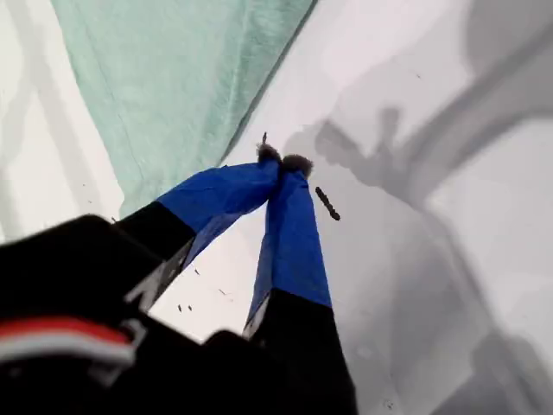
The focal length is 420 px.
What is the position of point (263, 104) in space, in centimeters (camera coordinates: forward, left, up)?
(23.6, 0.6, 5.8)

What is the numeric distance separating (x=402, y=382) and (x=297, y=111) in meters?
0.14

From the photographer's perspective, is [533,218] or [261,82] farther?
[261,82]

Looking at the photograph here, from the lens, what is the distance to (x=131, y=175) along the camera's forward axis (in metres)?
0.32

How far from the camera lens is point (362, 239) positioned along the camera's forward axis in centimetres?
20.9

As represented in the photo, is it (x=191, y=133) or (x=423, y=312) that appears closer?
(x=423, y=312)

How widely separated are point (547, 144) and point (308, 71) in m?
0.11

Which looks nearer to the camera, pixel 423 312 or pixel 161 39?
pixel 423 312

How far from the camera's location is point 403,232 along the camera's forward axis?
0.639 feet

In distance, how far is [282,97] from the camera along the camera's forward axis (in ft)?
0.74

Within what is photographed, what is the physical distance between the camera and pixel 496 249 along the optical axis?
0.17 meters

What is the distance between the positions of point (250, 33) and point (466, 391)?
0.664 feet

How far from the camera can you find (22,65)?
0.42 m

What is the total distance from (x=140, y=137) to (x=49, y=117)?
0.481 feet

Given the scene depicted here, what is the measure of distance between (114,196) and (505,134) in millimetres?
285

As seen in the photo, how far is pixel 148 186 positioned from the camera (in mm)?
312

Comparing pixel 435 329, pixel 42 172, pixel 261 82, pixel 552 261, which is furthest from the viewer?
pixel 42 172

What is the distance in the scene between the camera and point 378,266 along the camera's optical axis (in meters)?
0.20

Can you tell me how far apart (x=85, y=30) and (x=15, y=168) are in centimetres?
21.4

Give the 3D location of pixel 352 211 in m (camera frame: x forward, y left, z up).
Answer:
(0.210, -0.039, -0.002)

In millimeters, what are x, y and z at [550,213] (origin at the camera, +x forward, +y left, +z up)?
(158, -102, -2)

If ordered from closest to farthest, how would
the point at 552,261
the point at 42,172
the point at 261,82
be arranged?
1. the point at 552,261
2. the point at 261,82
3. the point at 42,172

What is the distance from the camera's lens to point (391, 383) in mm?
209
